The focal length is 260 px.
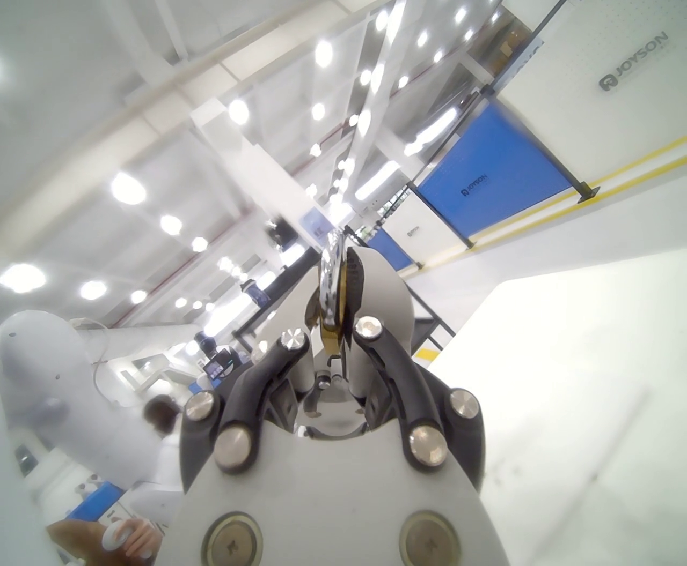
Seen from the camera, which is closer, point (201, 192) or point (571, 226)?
point (571, 226)

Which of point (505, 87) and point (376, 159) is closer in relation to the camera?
point (505, 87)

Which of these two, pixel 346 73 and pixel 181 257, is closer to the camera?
pixel 346 73

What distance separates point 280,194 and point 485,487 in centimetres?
352.8

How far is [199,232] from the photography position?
4.908 metres

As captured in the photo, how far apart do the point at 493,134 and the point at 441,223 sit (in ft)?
4.496

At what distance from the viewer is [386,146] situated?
5.823 m

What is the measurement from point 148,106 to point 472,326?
12.120 ft

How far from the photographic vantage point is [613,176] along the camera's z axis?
1.731 metres

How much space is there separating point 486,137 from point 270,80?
116.41 inches

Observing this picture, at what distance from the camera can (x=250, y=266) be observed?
6.457 m

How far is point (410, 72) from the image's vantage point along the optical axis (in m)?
4.945

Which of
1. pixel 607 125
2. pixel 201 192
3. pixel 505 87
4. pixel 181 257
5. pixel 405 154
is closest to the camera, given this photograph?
pixel 607 125

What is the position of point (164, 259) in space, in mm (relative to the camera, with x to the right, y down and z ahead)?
(-3215, -297, 4750)

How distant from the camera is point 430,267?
13.895ft

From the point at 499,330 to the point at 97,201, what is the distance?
14.036 feet

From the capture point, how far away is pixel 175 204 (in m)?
4.015

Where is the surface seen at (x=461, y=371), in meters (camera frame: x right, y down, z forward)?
(0.264, 0.204, 0.540)

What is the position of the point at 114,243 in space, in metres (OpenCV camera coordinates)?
(-3.295, -0.469, 3.712)

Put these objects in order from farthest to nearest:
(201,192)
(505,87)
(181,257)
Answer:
(181,257)
(201,192)
(505,87)

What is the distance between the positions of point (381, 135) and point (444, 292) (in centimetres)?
437.9

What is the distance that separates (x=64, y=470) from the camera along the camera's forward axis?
3225 mm

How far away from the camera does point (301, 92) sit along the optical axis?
4012 millimetres
